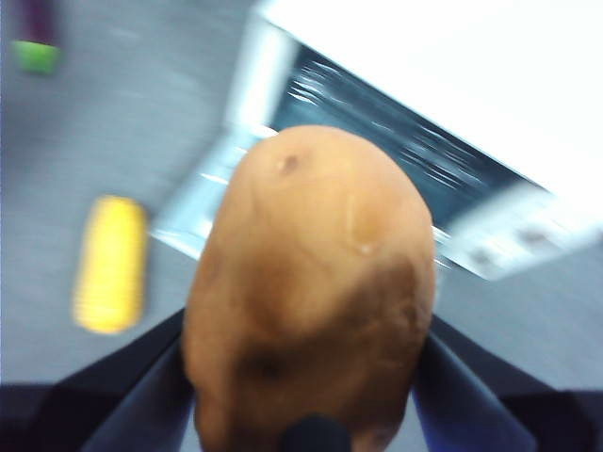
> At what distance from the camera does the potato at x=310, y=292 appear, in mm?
Approx. 78 mm
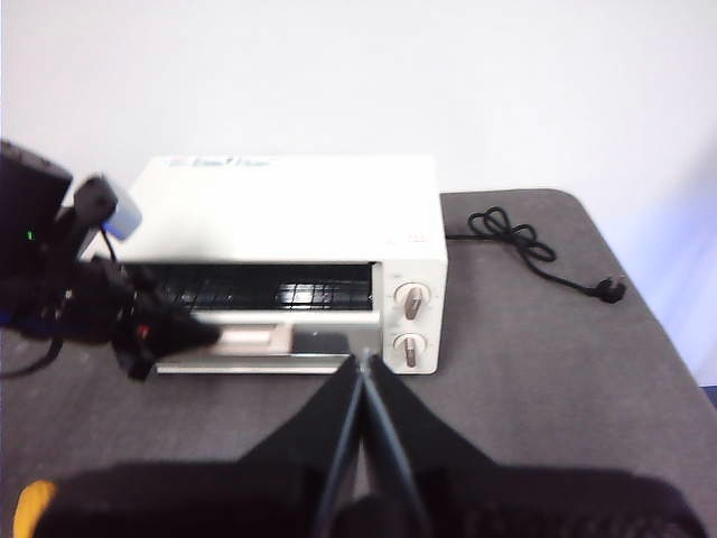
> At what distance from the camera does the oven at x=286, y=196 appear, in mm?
Approx. 574 mm
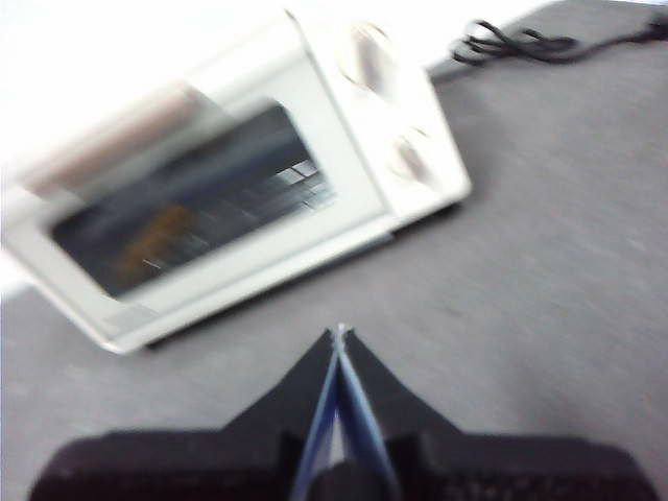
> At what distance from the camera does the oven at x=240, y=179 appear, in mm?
Approx. 359 mm
